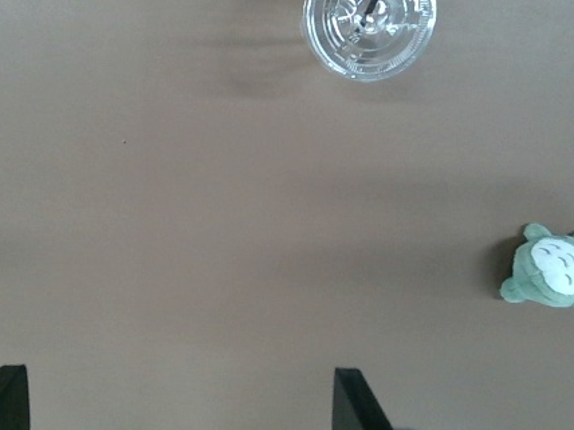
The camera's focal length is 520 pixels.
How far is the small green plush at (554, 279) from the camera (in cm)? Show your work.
Real size ~ 7.5 cm
Edges: (551, 306), (561, 235)
Apparent size = sqrt((561 - 551)**2 + (306 - 235)**2) = 72 px
Depth = focal length * real size / apparent size = 520 * 7.5 / 72 = 54.2 cm
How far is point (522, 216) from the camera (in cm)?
58.3
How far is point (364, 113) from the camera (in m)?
0.55
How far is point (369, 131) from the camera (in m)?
0.56
